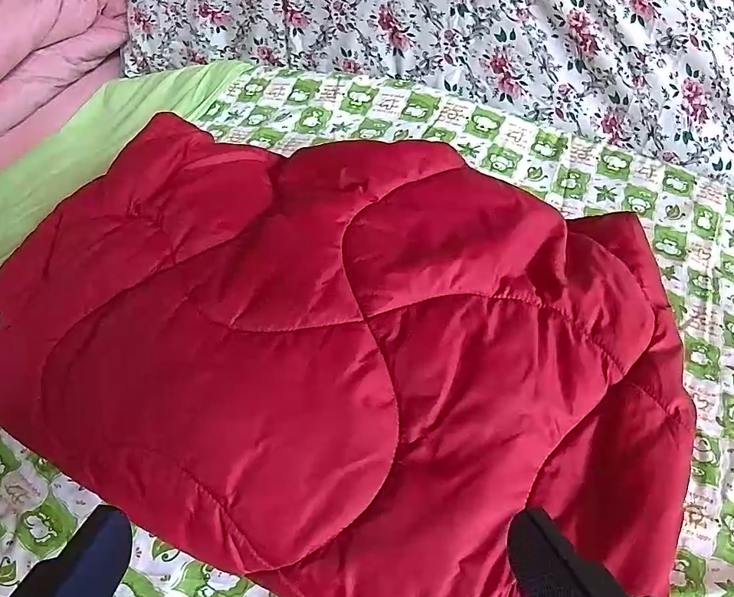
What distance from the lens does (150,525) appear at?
0.197 m

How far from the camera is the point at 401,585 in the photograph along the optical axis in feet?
0.509

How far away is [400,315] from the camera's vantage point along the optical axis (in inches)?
9.00

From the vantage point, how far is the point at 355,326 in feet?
0.732

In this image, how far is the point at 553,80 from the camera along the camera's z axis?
48.7 centimetres

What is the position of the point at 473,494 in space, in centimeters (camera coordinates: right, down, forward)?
(4.4, 7.6, 17.3)

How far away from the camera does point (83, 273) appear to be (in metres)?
0.270

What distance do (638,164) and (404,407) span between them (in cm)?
45.3

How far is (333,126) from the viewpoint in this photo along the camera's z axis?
1.853ft

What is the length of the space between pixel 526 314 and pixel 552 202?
0.285m

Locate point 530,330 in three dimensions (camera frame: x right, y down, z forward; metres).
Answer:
(0.081, 0.014, 0.224)

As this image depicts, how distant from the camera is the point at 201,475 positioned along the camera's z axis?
0.596 ft

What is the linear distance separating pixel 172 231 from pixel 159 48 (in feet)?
1.854

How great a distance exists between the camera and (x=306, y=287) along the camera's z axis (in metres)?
0.240

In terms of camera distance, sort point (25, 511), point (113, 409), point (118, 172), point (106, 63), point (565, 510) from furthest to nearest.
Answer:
point (106, 63), point (118, 172), point (25, 511), point (113, 409), point (565, 510)

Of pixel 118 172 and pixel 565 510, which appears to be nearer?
pixel 565 510

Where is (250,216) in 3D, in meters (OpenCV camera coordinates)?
(-0.076, -0.056, 0.303)

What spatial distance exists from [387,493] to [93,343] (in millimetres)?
174

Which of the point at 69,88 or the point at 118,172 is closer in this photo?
the point at 118,172

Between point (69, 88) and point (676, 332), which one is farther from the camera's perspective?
point (69, 88)

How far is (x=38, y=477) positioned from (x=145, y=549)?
11.0cm

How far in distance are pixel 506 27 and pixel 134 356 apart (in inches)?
20.13

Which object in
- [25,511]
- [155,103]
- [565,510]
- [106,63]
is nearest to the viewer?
[565,510]
